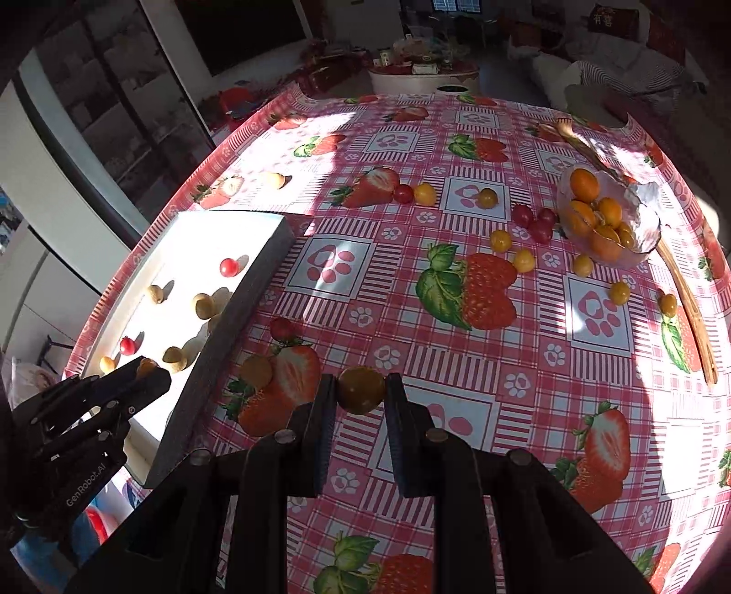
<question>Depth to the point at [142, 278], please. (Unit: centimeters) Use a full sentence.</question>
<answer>The point at [142, 278] has a depth from the camera of 29.9 cm.</answer>
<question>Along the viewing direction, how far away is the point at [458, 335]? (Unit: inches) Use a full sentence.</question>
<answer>From the viewpoint of this photo, the point at [458, 335] is 7.8 in away.</answer>
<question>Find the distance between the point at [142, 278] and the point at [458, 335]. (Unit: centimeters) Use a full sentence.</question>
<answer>Taking depth into account, the point at [142, 278] and the point at [458, 335] are 38.7 cm apart.</answer>
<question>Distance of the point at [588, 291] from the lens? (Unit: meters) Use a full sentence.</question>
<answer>Seen from the camera, the point at [588, 291] lies at a depth of 0.187 m.</answer>
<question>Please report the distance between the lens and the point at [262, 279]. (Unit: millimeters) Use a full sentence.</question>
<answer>The range from the camera to the point at [262, 279] is 254 mm.</answer>
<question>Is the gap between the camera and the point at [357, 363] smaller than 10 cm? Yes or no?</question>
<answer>no</answer>
